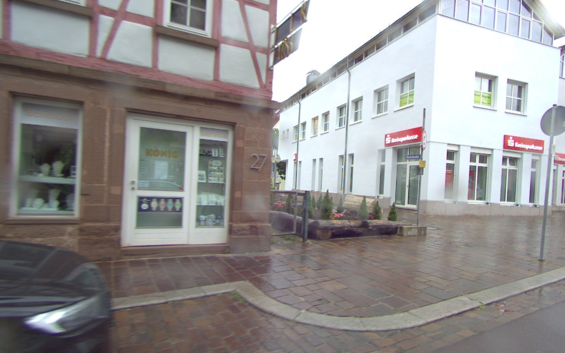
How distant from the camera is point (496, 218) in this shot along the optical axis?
16241 millimetres

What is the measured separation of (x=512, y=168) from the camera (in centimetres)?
1709

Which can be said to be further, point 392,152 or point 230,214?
point 392,152

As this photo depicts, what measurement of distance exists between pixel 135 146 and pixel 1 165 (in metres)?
1.78

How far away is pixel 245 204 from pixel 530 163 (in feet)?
59.8

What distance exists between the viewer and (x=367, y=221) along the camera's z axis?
8643 mm

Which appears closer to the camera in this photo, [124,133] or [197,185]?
[124,133]

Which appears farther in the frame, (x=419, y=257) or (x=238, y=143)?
(x=419, y=257)

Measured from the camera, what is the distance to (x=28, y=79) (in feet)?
16.4

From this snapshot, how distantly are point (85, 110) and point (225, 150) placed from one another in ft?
7.53

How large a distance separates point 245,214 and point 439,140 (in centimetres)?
1214

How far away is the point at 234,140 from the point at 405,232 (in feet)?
18.1

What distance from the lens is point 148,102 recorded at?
5.58 meters

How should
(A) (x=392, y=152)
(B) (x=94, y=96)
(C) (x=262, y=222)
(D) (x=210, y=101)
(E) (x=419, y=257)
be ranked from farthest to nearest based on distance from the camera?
(A) (x=392, y=152) → (E) (x=419, y=257) → (C) (x=262, y=222) → (D) (x=210, y=101) → (B) (x=94, y=96)

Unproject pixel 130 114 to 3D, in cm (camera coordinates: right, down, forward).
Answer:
(-254, -99, 560)

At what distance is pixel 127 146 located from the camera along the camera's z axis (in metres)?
5.60

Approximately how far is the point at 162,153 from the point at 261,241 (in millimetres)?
2416

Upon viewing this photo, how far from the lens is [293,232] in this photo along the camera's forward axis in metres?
7.81

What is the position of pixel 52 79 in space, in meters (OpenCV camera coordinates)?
(-3.45, -1.39, 5.09)

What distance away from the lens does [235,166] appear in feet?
20.4

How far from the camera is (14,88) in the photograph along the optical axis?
486cm

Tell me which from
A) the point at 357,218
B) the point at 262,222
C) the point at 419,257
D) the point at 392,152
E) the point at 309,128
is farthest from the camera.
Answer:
the point at 309,128

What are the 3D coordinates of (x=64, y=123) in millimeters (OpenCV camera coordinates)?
(-3388, -782, 5248)
